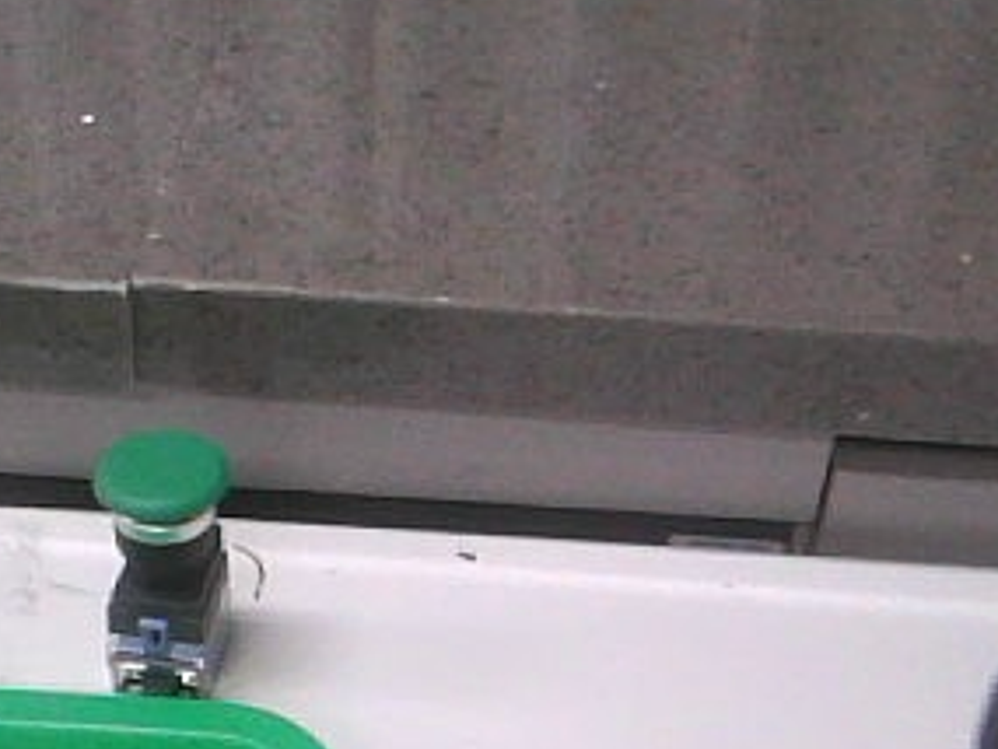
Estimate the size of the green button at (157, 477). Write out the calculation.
Physical size ≈ 3.7 cm
Edges: (96, 477), (229, 477)
Size in the image = 229 - 96 = 133 px
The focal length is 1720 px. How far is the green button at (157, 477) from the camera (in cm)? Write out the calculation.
Distance = focal length * physical size / size in the image = 1720 * 3.7 / 133 = 47.8 cm
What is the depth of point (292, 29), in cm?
69.3
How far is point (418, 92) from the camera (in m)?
0.648
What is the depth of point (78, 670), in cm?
52.5
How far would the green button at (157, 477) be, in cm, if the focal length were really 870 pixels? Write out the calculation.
Distance = focal length * physical size / size in the image = 870 * 3.7 / 133 = 24.2 cm
